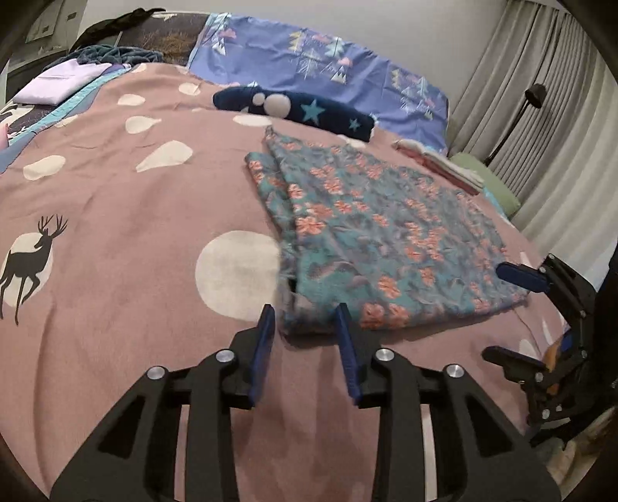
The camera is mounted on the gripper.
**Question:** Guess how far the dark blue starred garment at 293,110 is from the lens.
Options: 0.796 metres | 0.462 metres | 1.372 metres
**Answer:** 0.462 metres

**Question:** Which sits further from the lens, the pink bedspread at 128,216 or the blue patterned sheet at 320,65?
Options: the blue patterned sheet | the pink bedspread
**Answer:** the blue patterned sheet

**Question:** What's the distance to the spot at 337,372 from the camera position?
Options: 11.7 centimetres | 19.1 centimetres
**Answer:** 11.7 centimetres

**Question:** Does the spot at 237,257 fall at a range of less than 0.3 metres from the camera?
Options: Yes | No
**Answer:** Yes

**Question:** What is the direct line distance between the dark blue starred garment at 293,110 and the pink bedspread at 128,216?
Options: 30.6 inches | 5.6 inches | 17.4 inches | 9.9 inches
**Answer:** 17.4 inches

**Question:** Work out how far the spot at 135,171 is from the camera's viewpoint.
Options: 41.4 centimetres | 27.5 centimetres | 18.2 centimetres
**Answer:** 18.2 centimetres

